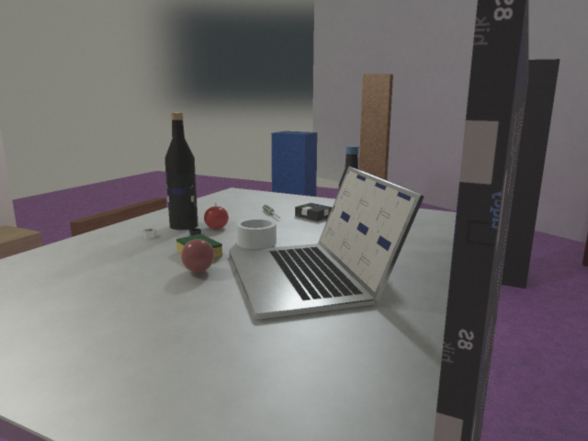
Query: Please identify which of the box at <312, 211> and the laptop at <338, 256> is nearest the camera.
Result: the laptop
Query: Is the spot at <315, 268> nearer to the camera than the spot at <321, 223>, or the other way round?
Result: the spot at <315, 268>
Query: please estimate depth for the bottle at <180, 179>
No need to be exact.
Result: 1.2m
